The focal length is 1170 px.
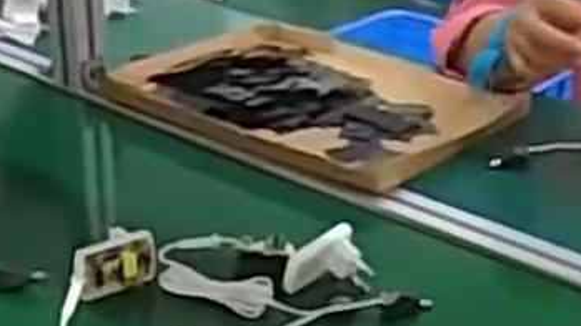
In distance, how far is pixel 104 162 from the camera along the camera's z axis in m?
1.277

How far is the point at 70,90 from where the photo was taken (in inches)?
49.80

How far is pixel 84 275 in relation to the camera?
2.786 feet

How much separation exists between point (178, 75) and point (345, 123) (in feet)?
0.714

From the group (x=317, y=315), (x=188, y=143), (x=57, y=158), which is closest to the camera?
(x=317, y=315)

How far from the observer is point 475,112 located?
3.976ft

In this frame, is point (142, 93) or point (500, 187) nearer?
point (500, 187)

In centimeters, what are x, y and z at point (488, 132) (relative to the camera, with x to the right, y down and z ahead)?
(19.9, -3.1, 116.1)

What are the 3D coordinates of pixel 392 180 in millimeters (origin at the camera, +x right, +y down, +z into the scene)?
(90, 15, 1029)

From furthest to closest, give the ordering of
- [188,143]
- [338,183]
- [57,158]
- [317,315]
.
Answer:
[57,158] > [188,143] > [338,183] > [317,315]

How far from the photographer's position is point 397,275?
43.48 inches

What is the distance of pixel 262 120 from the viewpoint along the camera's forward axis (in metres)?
1.158

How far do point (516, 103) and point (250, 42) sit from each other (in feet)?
1.115

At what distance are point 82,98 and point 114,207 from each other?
121 millimetres

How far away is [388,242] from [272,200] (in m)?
0.125

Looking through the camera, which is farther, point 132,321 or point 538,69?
point 538,69

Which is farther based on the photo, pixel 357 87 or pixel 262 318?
pixel 357 87

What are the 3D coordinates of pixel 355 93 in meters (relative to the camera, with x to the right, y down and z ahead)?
(0.068, -0.073, 1.225)

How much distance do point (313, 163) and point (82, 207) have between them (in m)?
0.347

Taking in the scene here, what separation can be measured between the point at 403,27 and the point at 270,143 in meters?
1.110

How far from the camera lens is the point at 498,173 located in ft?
3.610

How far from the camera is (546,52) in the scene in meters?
1.045

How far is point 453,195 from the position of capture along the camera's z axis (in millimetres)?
1062
